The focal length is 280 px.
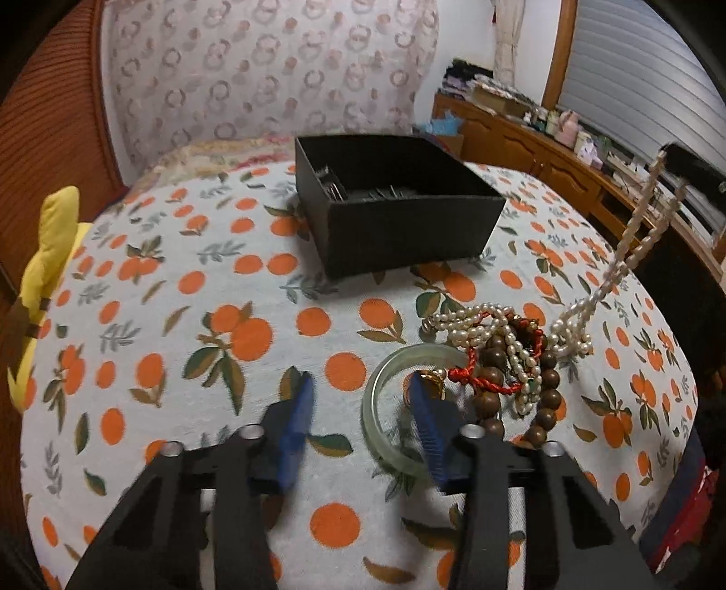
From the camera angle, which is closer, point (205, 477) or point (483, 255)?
point (205, 477)

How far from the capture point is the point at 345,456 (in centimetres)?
11.2

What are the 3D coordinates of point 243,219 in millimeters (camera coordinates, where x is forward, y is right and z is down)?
(213, -100, -76)

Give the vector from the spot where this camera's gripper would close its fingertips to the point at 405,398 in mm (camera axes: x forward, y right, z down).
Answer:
(3, 22, 10)

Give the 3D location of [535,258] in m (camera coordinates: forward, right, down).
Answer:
(0.226, 0.165, -0.049)

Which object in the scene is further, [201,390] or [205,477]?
[201,390]

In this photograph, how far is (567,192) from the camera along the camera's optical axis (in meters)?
1.024

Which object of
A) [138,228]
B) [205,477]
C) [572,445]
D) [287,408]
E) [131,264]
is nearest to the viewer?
[205,477]

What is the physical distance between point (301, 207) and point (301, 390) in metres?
0.175

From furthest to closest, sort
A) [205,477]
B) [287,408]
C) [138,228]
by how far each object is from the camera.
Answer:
[138,228], [287,408], [205,477]

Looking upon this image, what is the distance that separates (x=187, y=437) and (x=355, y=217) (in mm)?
143

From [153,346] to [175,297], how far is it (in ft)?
0.126

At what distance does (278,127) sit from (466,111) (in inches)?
52.66

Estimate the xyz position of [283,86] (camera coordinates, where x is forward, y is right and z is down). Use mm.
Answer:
(1393, -537, -1507)

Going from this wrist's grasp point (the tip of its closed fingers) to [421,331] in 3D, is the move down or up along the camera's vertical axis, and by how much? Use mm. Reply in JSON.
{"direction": "up", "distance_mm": 21}

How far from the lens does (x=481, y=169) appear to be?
357 mm

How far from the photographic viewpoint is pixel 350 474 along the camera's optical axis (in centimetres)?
10.7

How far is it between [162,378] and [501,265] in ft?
0.831

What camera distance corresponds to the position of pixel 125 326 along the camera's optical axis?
136 mm

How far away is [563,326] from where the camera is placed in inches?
5.86

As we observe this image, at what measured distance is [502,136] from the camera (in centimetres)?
130.1

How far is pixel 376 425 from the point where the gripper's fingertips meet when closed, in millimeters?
22

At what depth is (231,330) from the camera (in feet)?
0.480

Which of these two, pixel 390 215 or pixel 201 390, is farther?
pixel 390 215

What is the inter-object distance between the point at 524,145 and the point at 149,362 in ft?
5.787

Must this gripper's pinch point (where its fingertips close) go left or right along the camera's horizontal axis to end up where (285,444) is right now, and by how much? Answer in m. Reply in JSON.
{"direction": "left", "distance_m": 0.023}

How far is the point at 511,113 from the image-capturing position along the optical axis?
124.1 cm
